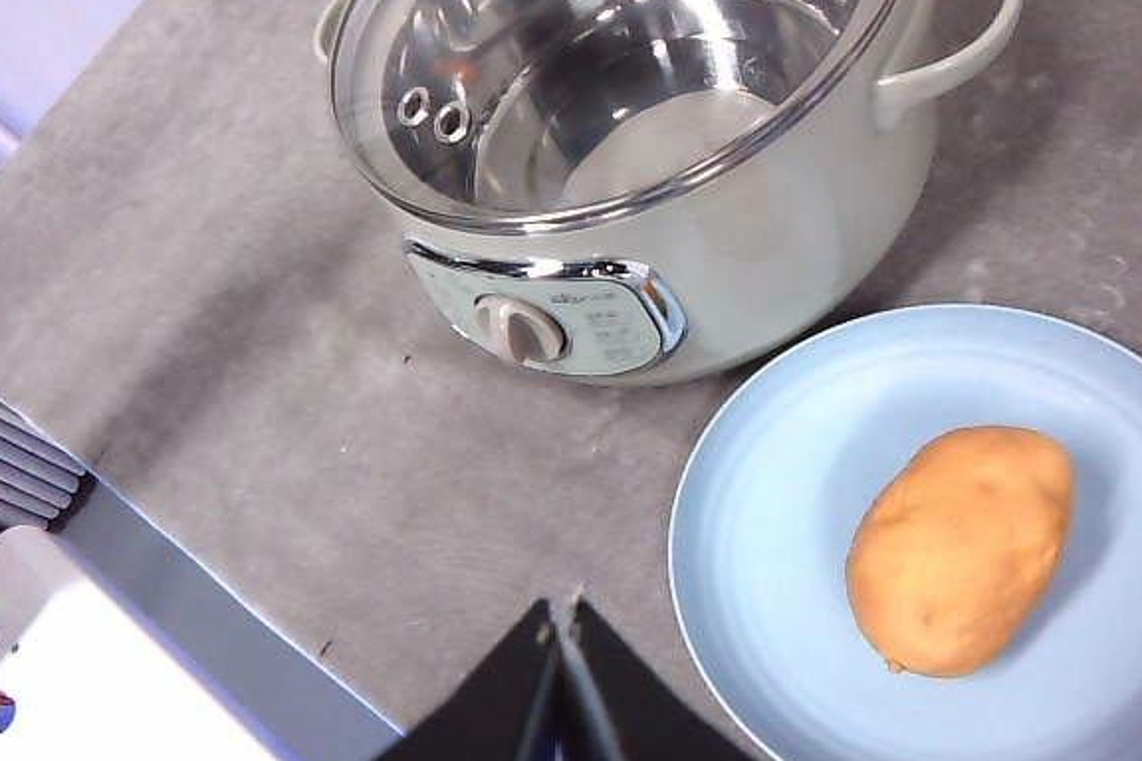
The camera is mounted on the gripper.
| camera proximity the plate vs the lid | The plate. |
